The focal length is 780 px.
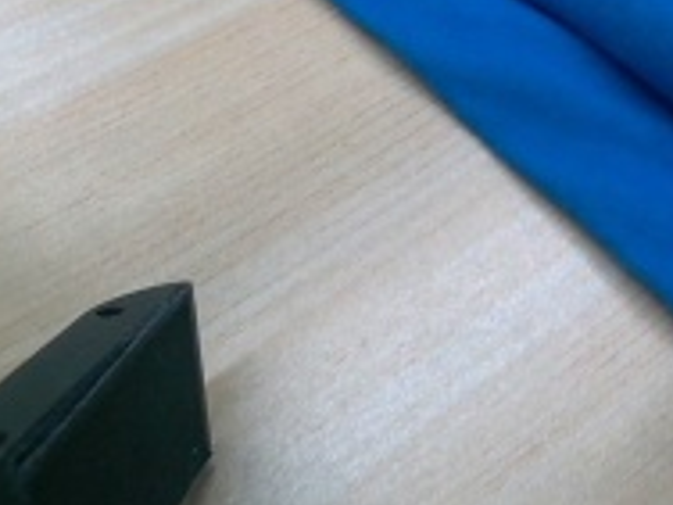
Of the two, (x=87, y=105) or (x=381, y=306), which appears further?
(x=87, y=105)

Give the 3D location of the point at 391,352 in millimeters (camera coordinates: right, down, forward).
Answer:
(8, 14, 108)

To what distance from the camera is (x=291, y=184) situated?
0.407 ft

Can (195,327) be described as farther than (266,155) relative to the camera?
No

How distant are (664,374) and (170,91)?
9.1 centimetres

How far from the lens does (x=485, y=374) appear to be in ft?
0.346

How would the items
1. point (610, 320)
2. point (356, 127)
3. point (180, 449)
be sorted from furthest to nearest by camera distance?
1. point (356, 127)
2. point (610, 320)
3. point (180, 449)

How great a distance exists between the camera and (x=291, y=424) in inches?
4.13

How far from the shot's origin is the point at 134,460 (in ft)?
0.249

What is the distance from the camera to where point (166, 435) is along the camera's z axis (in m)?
0.081

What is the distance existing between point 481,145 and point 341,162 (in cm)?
2.3

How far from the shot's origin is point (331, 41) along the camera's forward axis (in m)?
0.138

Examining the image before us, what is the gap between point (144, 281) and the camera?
11.8 cm

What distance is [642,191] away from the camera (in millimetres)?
116

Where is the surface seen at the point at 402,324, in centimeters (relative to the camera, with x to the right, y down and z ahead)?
(1.0, 1.0, 11.0)

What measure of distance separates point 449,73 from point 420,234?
31 mm

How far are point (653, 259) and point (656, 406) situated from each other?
22mm

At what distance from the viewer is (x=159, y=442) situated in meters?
0.080

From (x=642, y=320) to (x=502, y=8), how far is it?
0.063 m

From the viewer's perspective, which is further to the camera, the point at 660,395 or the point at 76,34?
the point at 76,34

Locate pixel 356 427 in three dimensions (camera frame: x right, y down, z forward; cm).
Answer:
(0.3, 2.3, 10.4)

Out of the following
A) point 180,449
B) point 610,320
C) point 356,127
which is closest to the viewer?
point 180,449
